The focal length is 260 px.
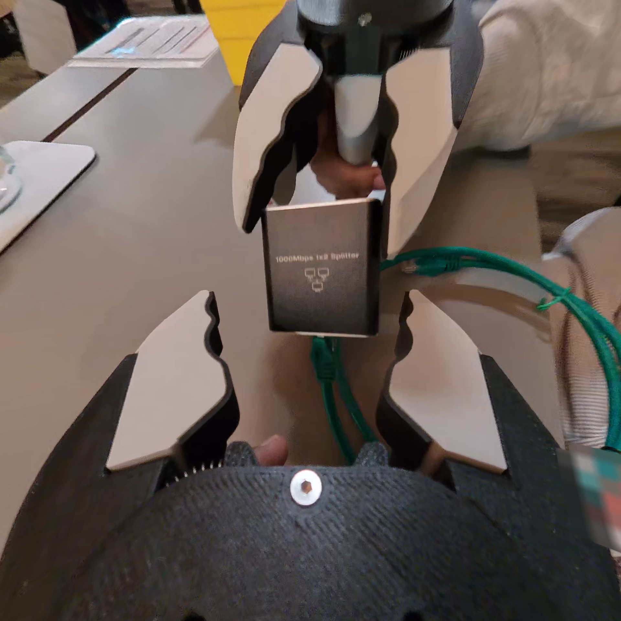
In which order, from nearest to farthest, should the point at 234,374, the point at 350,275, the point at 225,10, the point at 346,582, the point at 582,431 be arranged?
the point at 346,582 → the point at 350,275 → the point at 234,374 → the point at 582,431 → the point at 225,10

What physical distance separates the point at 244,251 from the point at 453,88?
0.575 ft

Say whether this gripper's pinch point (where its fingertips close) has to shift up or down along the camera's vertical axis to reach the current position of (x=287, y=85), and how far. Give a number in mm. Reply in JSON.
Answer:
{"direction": "up", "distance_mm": 92}

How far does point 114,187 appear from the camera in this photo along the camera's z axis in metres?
0.293

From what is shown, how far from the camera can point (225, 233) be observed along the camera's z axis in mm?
244

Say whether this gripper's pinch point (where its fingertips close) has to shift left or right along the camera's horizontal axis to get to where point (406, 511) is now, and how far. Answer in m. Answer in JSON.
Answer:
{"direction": "right", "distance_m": 0.019}

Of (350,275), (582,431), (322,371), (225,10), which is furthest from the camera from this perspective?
(225,10)

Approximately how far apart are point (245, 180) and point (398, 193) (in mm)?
64

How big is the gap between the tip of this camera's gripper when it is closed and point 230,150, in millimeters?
258

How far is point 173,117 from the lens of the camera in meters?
0.353

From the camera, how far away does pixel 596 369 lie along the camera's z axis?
0.702ft

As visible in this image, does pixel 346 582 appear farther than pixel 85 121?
No

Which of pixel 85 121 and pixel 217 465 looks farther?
pixel 85 121

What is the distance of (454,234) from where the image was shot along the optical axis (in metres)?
0.217

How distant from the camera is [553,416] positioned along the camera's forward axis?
0.491 ft

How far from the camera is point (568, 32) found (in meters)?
0.184

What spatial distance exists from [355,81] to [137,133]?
1.131ft

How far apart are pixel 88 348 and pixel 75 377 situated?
22mm

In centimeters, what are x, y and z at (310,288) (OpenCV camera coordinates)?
(0.0, -0.9, 11.0)

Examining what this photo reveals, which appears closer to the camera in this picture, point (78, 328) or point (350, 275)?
point (350, 275)

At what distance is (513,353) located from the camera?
0.169 meters

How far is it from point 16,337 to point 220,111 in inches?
13.43

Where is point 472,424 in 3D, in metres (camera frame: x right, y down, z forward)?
(0.040, 0.028, 0.065)

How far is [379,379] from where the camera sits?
170 mm

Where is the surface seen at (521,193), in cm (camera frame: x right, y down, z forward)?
(18.7, -10.3, 23.0)

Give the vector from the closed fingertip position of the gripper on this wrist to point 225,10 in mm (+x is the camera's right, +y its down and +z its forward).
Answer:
(-96, -335, 155)

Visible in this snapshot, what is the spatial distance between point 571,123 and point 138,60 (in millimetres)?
637
